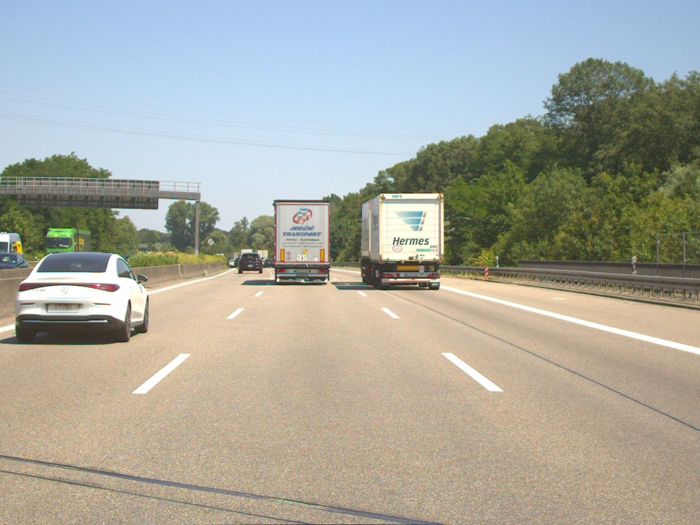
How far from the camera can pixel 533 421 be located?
14.1m

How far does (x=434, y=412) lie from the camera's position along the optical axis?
49.2 feet

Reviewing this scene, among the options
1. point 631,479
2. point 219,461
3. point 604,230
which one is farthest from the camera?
point 604,230

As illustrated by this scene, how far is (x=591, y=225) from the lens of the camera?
75509 mm

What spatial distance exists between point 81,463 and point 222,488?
5.48 ft

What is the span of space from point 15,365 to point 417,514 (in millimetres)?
12539

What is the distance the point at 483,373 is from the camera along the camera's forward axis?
19.5 meters

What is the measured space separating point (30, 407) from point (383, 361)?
767cm

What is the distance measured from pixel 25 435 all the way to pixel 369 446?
119 inches

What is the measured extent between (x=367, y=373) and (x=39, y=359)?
5313 mm

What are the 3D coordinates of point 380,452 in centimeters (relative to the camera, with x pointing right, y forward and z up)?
(24, 1192, -150)

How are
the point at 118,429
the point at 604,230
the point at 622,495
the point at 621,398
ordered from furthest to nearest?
the point at 604,230 → the point at 621,398 → the point at 118,429 → the point at 622,495

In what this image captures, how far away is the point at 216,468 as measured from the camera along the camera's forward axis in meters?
10.9

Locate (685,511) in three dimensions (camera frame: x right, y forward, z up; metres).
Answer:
(2.03, 9.14, -1.50)

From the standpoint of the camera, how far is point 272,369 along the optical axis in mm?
20409

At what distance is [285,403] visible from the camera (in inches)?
620

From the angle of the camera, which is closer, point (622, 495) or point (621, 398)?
point (622, 495)

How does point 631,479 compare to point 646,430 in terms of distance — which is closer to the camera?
point 631,479

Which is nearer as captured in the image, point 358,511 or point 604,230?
point 358,511

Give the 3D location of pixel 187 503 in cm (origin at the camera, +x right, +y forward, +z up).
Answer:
(-101, 935, -149)

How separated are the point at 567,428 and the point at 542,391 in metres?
3.51

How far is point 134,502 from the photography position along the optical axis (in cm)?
956

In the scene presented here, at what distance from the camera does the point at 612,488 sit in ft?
33.0
